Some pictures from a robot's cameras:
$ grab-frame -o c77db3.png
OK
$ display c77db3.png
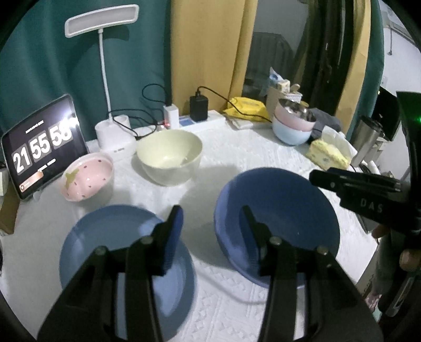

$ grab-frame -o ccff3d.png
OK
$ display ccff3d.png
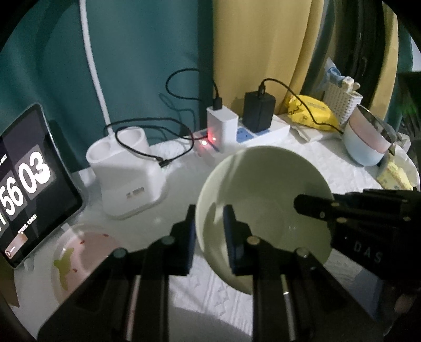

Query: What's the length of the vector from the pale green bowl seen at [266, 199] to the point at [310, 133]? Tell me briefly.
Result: About 224 mm, straight-line.
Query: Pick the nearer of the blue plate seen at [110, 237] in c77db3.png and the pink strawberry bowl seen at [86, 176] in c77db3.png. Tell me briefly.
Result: The blue plate sits closer.
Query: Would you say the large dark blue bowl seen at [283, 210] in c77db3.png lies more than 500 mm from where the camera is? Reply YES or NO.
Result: NO
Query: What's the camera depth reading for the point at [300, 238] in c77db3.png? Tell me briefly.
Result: It's about 197 mm away.
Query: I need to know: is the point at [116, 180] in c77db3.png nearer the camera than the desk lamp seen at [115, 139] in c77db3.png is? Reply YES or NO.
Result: YES
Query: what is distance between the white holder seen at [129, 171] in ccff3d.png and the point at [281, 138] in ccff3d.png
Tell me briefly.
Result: About 277 mm apart.
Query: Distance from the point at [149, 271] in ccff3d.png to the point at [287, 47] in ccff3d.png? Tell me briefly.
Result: Approximately 345 mm.
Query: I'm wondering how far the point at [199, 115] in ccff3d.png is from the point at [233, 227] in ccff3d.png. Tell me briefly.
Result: I'd say 241 mm.
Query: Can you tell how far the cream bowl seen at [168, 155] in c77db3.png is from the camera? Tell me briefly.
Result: 338 mm, roughly.
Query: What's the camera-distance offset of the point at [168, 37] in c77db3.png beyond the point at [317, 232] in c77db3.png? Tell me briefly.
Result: It's 123 mm deeper.
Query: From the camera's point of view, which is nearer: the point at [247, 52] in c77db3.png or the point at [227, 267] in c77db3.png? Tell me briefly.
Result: The point at [227, 267] in c77db3.png is in front.
